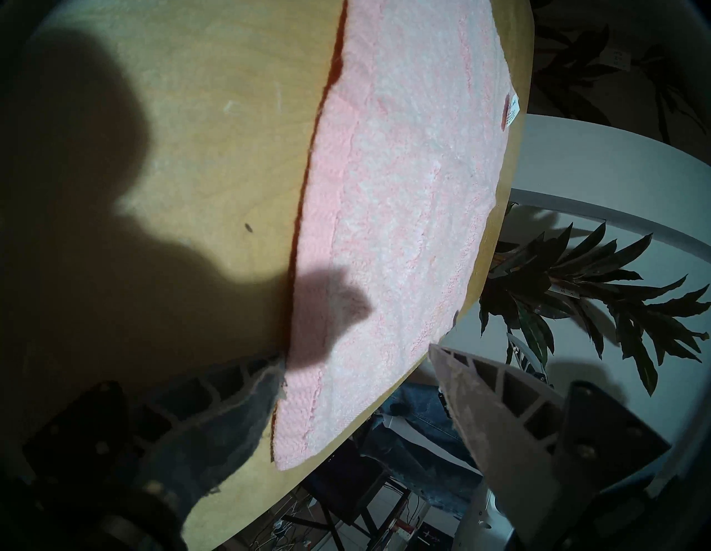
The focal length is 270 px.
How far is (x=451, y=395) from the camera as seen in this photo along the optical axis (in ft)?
0.322

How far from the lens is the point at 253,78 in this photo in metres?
0.068

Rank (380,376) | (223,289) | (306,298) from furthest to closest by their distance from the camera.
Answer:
1. (380,376)
2. (306,298)
3. (223,289)

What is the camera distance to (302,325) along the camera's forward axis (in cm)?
11.3

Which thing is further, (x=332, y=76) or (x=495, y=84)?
(x=495, y=84)

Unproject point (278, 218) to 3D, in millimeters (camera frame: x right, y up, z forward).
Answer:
(-24, 19, 90)

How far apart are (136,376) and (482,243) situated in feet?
1.449

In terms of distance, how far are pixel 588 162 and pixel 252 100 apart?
82.7 centimetres

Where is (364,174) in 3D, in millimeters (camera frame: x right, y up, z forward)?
(6, 41, 111)

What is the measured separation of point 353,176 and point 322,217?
0.022 m

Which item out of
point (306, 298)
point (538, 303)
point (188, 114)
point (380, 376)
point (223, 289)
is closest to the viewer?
point (188, 114)

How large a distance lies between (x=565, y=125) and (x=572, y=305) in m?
0.638

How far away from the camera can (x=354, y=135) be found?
0.331 feet

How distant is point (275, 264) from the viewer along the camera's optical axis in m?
0.095

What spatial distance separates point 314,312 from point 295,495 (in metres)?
2.173

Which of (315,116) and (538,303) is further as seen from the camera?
(538,303)

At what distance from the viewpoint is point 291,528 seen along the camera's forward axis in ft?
5.872

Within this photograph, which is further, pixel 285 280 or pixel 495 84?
pixel 495 84

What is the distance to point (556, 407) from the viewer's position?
0.206ft

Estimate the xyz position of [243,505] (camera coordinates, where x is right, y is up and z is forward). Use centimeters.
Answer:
(-5.5, -12.0, 11.9)

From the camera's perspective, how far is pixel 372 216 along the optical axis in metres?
0.126

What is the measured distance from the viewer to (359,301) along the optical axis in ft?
0.466

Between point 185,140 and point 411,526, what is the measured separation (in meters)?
1.743
